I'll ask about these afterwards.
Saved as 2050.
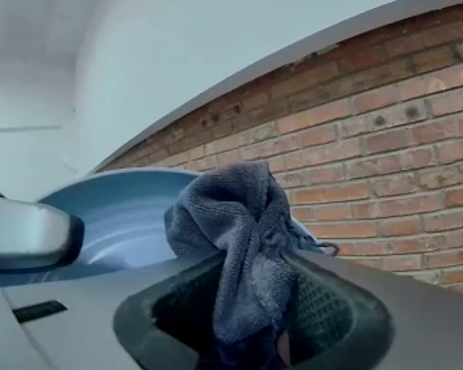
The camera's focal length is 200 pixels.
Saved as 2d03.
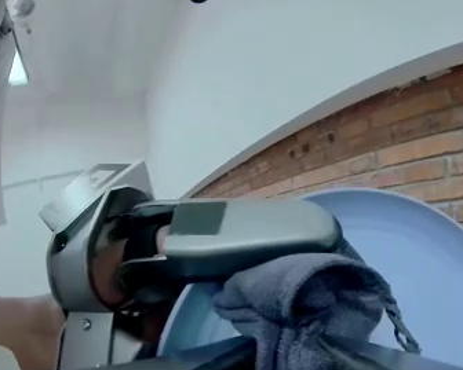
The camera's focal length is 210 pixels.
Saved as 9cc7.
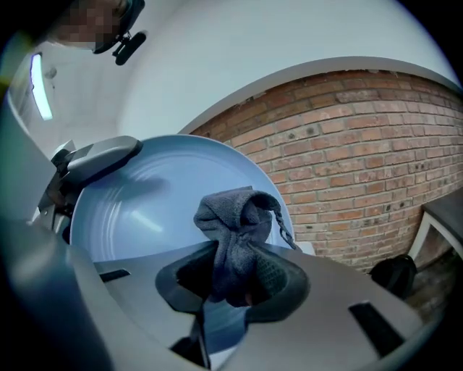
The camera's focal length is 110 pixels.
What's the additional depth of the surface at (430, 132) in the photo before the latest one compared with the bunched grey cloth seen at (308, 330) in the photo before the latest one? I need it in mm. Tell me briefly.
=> Roughly 317 millimetres farther from the camera.
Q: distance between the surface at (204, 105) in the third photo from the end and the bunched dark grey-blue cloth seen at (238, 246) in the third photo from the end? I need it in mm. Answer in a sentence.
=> It's about 864 millimetres.
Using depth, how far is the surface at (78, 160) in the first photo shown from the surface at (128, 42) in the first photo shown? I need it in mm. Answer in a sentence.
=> It's about 2116 millimetres.
